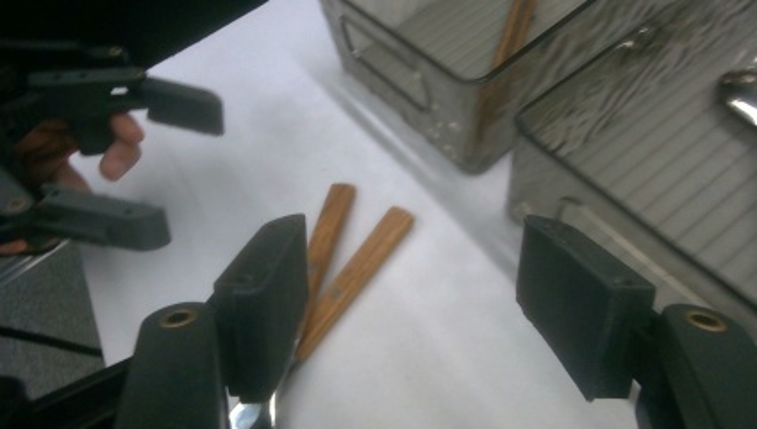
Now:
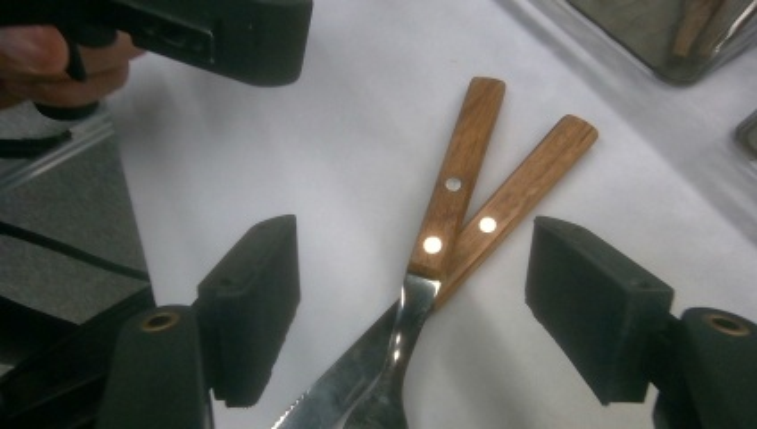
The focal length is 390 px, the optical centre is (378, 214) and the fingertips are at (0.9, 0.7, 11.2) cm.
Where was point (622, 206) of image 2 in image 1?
[433, 268]
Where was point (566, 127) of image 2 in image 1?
[390, 216]
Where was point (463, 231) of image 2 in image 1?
[318, 302]
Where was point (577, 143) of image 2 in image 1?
[396, 227]
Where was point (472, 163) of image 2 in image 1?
[323, 251]
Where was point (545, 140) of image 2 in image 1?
[376, 227]
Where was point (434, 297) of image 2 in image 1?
[293, 356]
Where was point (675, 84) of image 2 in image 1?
[472, 173]
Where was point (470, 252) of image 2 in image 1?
[322, 317]
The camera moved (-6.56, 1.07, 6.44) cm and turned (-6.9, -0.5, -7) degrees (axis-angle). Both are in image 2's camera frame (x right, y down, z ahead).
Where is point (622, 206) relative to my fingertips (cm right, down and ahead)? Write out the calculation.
Match in image 1: (433, 268)
Lens distortion: small
Corrected for the turn = (433, 268) rotated by (6.9, 0.5, 7) degrees = (432, 227)
Disparity in x = 432 - 622 = -190 px
Pixels from centre = 432 - 378 = 54 px
Depth = (focal length * move right - pixels from centre * move ahead) / disparity = (390 * (-6.56) - 54 * 6.44) / (-190) = (-2558.4 - 347.76) / (-190) = -2906.16 / (-190) = 15.3 cm
Right of the camera = (x - centre x) * depth / focal length = (622 - 378) * 15.3 / 390 = 9.6 cm
Down from the camera = (y - centre y) * depth / focal length = (206 - 214) * 15.3 / 390 = -0.3 cm
Offset = (right, down, depth) - fingertips = (9.6, -0.3, 15.3) - (0.9, 0.7, 11.2) = (8.7, -1.0, 4.1) cm
Would the fingertips close on that exact spot? no
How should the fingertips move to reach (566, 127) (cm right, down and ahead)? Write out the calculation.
Match in image 1: (390, 216)
Lens distortion: small
Corrected for the turn = (390, 216) rotated by (6.9, 0.5, 7) degrees = (396, 171)
Disparity in x = 396 - 566 = -170 px
Pixels from centre = 396 - 378 = 18 px
Depth = (focal length * move right - pixels from centre * move ahead) / disparity = (390 * (-6.56) - 18 * 6.44) / (-170) = (-2558.4 - 115.92) / (-170) = -2674.32 / (-170) = 15.7 cm
Right of the camera = (x - centre x) * depth / focal length = (566 - 378) * 15.7 / 390 = 7.6 cm
Down from the camera = (y - centre y) * depth / focal length = (127 - 214) * 15.7 / 390 = -3.5 cm
Offset = (right, down, depth) - fingertips = (7.6, -3.5, 15.7) - (0.9, 0.7, 11.2) = (6.7, -4.2, 4.5) cm
Would the fingertips close on that exact spot? no
